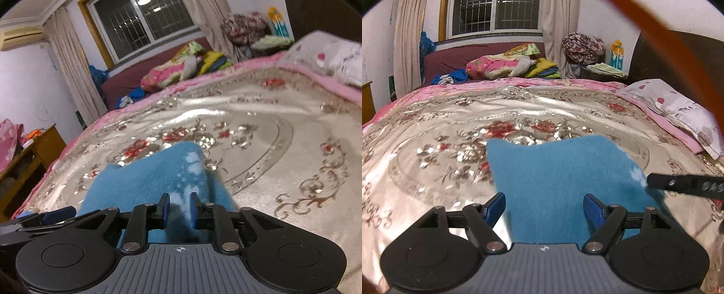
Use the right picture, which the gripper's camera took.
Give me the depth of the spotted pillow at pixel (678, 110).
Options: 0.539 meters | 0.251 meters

0.539 meters

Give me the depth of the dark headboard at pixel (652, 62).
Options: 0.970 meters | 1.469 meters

0.970 meters

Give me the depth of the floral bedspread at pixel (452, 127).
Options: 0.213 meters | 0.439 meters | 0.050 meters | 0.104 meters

0.439 meters

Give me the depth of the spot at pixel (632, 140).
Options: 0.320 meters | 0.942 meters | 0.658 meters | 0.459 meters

0.459 meters

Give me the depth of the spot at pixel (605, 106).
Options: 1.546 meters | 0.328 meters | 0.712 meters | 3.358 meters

0.712 meters

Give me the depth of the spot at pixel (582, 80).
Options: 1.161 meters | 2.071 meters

1.161 meters

